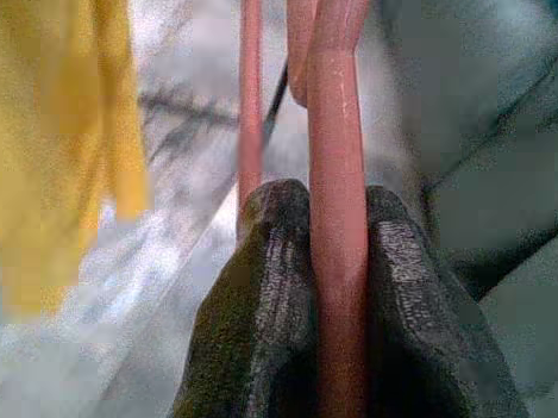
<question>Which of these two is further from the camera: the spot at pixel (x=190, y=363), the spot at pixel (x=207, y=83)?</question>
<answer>the spot at pixel (x=207, y=83)</answer>
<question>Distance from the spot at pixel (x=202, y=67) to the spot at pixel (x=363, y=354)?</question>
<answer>1.044 m</answer>
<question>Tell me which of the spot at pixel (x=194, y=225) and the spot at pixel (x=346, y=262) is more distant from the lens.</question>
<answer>the spot at pixel (x=194, y=225)</answer>
